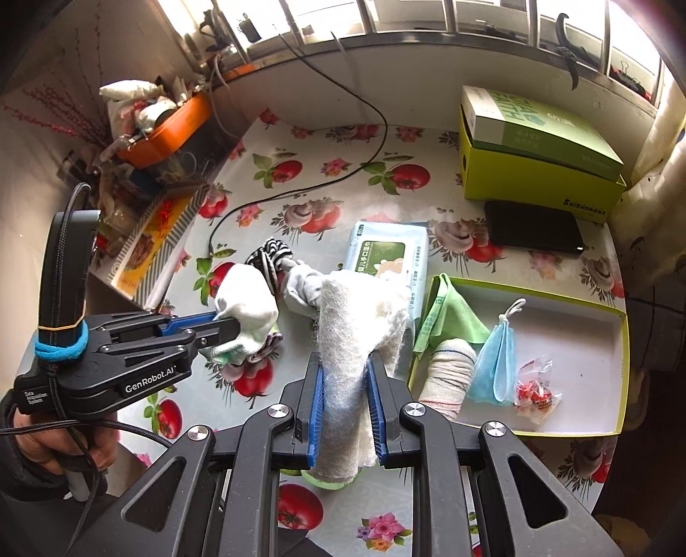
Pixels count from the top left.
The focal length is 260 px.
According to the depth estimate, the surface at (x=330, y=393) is 11 centimeters from the camera.
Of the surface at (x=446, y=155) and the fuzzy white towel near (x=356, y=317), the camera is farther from the surface at (x=446, y=155).
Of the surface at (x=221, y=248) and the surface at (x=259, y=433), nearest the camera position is the surface at (x=259, y=433).
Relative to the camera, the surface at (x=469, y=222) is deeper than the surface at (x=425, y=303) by 6 centimeters.
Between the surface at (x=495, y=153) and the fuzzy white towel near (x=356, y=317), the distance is 31 centimeters.
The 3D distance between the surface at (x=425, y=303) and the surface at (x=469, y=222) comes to 16 centimeters.
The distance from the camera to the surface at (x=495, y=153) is 26 centimeters.
